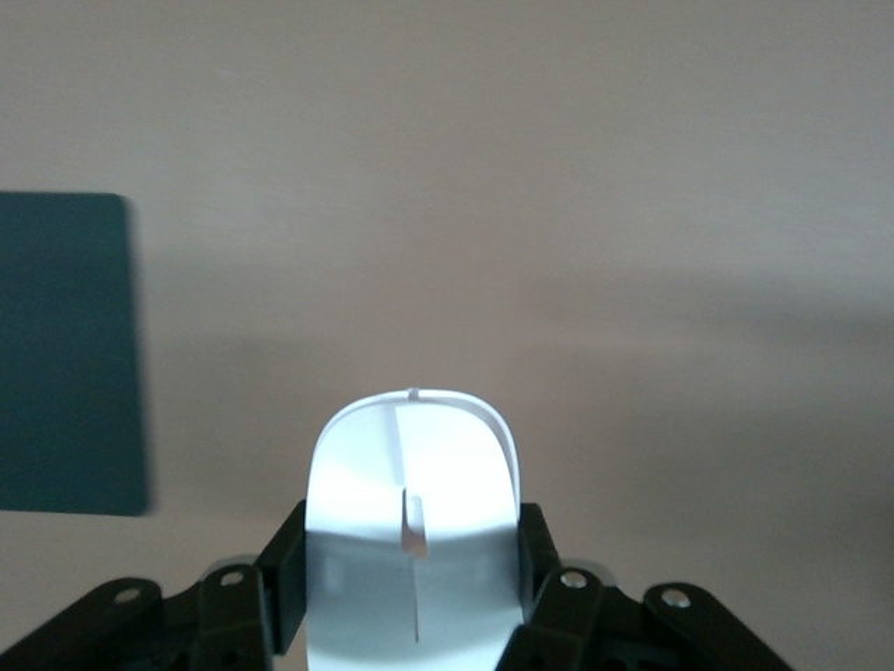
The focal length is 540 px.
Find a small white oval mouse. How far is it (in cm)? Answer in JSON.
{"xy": [414, 499], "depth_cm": 13.3}
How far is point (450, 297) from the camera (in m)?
0.32
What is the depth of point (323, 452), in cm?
13.5
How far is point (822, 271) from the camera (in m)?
0.31
